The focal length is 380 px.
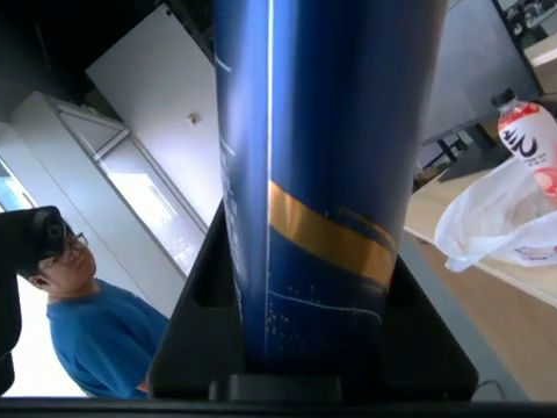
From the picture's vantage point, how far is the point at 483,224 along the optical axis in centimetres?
63.0

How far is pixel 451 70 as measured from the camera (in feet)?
3.323

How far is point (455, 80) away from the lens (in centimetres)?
102.3

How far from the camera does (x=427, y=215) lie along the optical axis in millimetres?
953

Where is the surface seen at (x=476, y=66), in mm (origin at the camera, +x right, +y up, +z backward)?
(477, 344, -933)

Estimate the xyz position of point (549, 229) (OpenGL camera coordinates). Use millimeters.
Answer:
(336, -25, -483)

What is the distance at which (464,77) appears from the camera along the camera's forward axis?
0.985 metres

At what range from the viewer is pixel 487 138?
106.1 cm

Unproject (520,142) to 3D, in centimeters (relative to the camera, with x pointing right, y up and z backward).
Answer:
(33.8, 9.4, -54.3)

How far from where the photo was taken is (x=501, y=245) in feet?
1.720

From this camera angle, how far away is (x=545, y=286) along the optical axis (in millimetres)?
467

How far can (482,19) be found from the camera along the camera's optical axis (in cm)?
85.4
